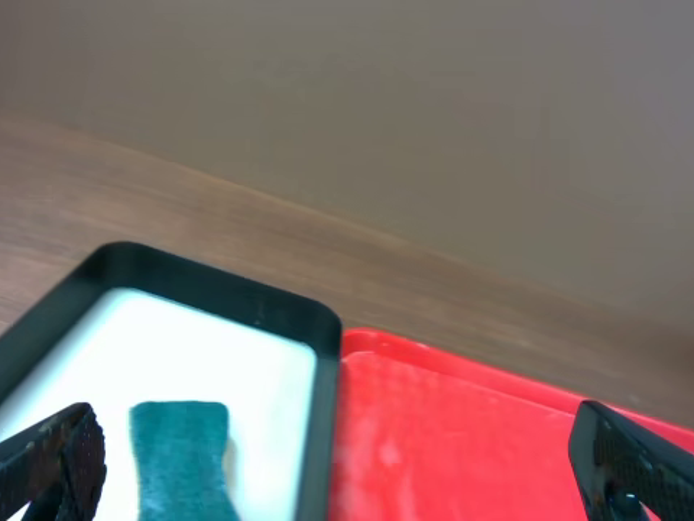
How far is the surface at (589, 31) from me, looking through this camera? About 513 millimetres.
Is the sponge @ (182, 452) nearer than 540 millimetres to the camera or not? Yes.
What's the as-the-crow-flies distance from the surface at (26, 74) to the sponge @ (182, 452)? About 535 millimetres.
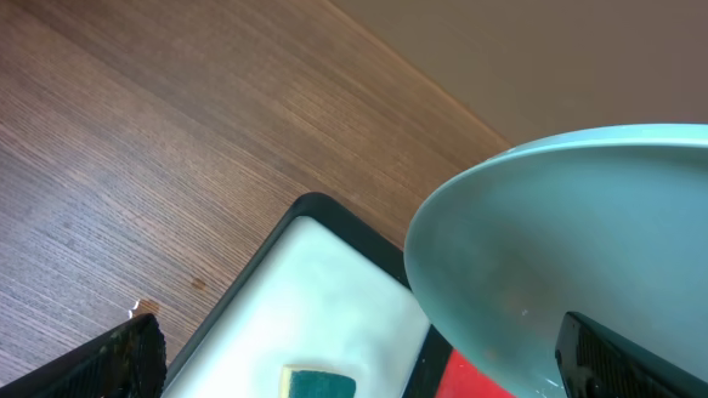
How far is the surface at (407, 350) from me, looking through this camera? About 363 millimetres.
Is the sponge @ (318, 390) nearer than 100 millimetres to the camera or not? No.
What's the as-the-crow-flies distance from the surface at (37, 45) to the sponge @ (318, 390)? About 373 millimetres.
